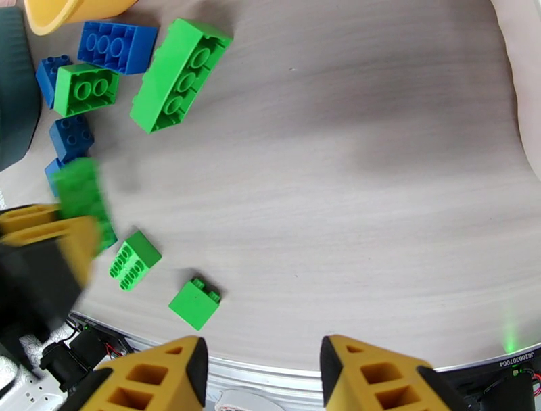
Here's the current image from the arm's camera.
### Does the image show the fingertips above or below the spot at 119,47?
Below

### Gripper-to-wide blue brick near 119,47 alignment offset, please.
Left by 0.096 m; up by 0.112 m

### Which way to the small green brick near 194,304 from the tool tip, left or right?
Left

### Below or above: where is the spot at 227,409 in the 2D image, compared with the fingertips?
Below

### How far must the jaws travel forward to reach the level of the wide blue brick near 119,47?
0.111 m

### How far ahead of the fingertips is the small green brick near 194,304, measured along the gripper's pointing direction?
0.091 m

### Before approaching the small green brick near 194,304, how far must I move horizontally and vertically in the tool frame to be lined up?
Left by 0.059 m; down by 0.074 m

